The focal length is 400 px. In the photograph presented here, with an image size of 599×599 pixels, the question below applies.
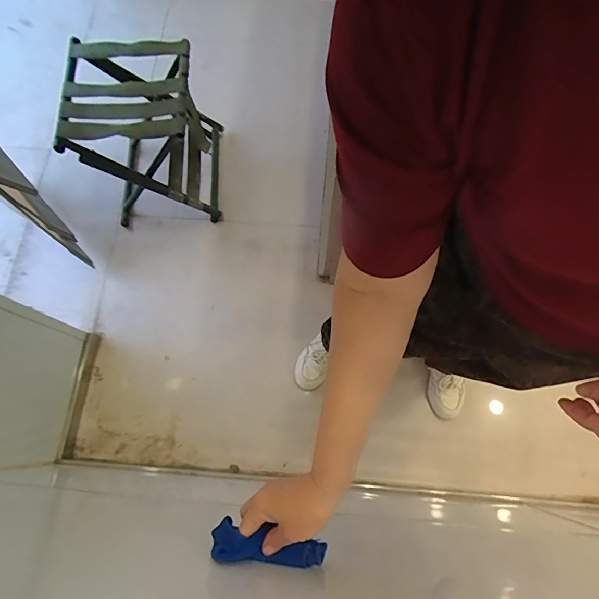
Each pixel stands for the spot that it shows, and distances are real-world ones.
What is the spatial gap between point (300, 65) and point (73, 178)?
29.04 inches

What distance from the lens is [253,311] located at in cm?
118.2

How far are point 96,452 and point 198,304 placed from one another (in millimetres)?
472

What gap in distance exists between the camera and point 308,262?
3.964ft

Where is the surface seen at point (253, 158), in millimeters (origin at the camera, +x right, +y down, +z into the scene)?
(-169, -515, 1473)

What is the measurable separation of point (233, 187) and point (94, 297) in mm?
548

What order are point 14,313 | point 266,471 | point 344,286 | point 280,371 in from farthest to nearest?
1. point 280,371
2. point 266,471
3. point 14,313
4. point 344,286

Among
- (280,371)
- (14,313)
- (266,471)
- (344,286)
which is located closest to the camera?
(344,286)

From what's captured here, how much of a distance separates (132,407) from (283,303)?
507 millimetres

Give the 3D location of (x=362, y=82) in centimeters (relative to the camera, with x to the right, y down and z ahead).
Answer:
(3.3, -11.2, 20.7)

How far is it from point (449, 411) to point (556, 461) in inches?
11.86

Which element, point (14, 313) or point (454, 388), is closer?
point (14, 313)

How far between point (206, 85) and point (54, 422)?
1073 millimetres

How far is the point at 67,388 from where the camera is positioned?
1046 mm

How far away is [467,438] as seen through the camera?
3.543 ft

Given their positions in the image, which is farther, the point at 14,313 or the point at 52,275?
the point at 52,275

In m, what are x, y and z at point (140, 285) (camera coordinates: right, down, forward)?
(-0.459, -0.040, 1.161)

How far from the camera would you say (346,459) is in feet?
1.290

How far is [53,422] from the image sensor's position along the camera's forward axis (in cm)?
100.5

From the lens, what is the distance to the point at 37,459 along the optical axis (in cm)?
94.5

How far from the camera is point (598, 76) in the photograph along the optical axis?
0.163 metres

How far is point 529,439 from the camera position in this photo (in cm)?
106.9

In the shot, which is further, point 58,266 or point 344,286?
point 58,266
